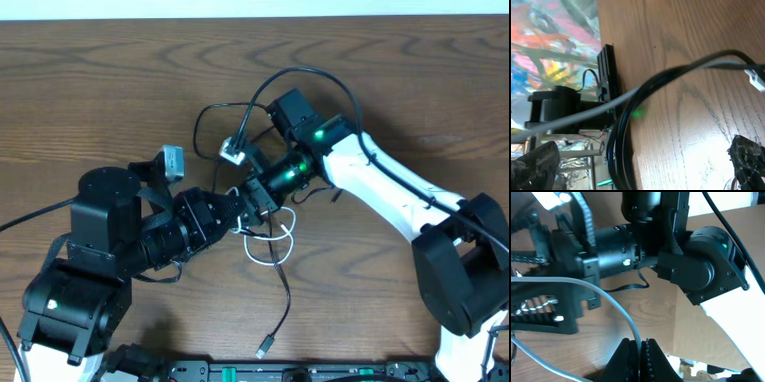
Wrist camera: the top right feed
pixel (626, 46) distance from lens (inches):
17
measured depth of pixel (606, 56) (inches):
18
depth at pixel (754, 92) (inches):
7
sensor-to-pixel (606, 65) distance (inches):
18
